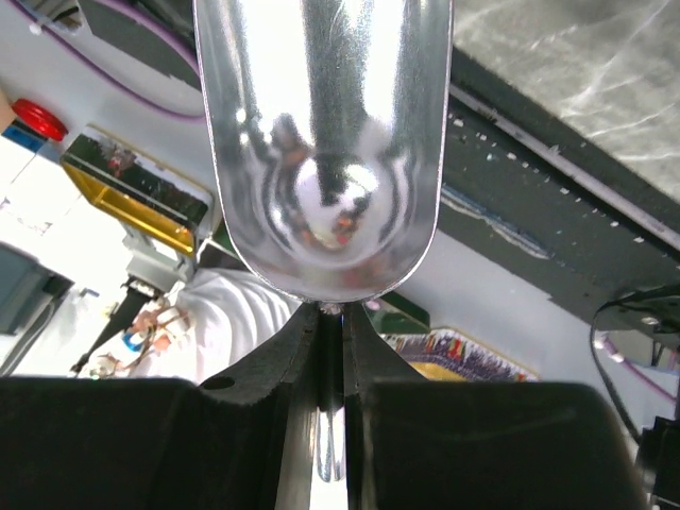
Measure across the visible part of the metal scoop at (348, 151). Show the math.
True size ≈ 6.3 cm
Opposite edges: (213, 151), (442, 151)
Size in pixels = 442 - 213 = 229 px
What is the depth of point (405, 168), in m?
0.113
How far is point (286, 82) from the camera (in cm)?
10.1
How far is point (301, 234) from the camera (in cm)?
11.4
